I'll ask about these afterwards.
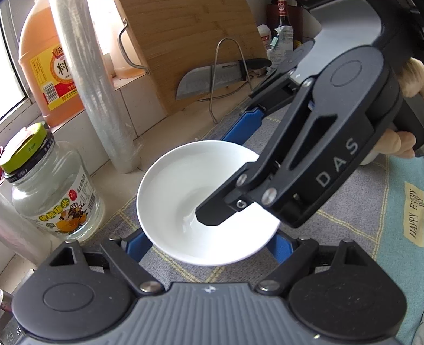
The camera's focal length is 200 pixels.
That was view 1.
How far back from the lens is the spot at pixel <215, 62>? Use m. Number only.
0.324
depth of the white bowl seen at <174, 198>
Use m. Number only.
0.173
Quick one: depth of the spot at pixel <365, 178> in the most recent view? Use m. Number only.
0.244
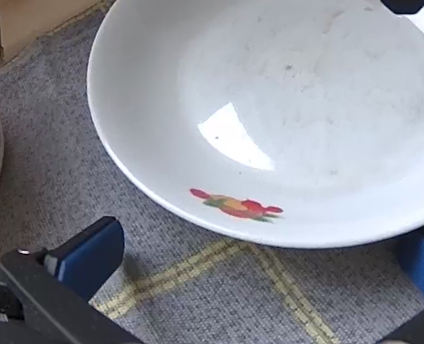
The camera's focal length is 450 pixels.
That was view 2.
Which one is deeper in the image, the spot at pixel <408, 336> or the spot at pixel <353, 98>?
spot at pixel <353, 98>
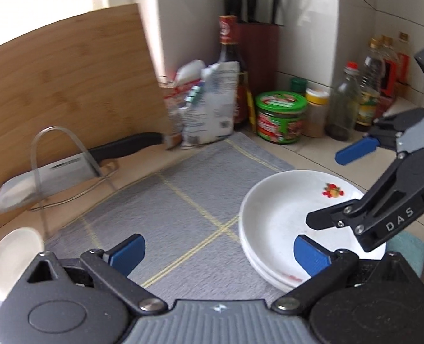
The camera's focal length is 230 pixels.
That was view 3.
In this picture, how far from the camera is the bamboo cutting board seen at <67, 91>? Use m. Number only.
0.279
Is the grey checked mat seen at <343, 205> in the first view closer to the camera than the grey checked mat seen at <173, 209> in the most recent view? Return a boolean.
true
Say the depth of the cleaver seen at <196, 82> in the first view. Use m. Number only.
0.320
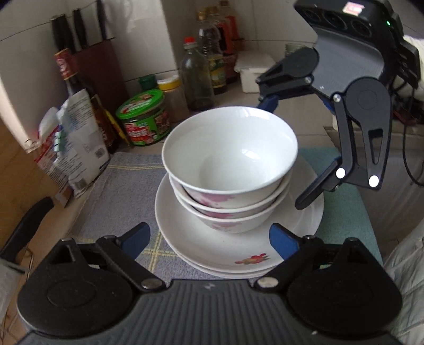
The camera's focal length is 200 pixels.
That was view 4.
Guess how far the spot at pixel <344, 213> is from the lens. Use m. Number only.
0.206
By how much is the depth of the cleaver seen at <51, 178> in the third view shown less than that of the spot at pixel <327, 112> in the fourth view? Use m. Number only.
0.099
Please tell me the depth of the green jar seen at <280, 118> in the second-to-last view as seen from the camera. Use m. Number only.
0.416
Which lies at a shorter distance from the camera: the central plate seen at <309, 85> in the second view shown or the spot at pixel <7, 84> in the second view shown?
central plate seen at <309, 85> in the second view shown
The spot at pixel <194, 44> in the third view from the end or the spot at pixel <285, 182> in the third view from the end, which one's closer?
spot at pixel <285, 182> in the third view from the end
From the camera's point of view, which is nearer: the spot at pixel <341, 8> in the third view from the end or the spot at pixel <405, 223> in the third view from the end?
spot at pixel <405, 223> in the third view from the end
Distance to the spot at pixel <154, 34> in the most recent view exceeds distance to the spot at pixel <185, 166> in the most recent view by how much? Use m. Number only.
0.164
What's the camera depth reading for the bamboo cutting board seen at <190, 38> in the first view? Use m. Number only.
0.299
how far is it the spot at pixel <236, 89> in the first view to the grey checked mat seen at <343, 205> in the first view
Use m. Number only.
0.363
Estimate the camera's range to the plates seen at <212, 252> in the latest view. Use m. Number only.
0.182
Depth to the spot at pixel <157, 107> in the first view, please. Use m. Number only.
0.387
